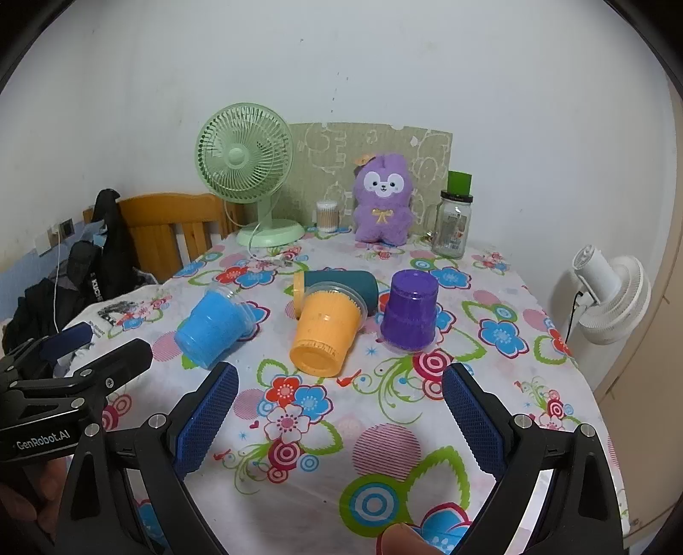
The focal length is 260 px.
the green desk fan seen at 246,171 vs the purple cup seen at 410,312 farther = green desk fan
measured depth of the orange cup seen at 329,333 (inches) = 9.7
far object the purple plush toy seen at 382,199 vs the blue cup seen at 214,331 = purple plush toy
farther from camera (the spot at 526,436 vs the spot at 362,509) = spot at 362,509
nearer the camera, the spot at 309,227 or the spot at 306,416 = spot at 306,416
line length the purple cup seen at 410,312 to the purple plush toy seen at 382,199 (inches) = 14.1
